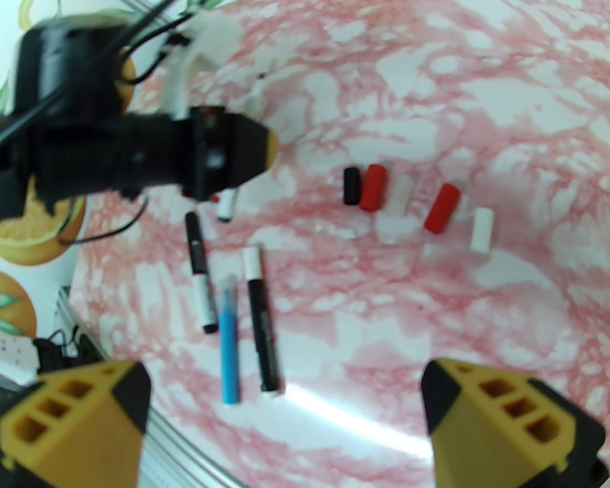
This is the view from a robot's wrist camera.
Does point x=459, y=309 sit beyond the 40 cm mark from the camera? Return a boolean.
false
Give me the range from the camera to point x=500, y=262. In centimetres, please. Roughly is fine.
19 cm
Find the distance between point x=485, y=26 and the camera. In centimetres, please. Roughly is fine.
23 cm
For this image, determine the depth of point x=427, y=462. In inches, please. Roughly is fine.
7 in
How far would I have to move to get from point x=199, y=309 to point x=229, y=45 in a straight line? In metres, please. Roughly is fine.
0.25 m
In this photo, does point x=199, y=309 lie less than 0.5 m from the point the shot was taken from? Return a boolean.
true
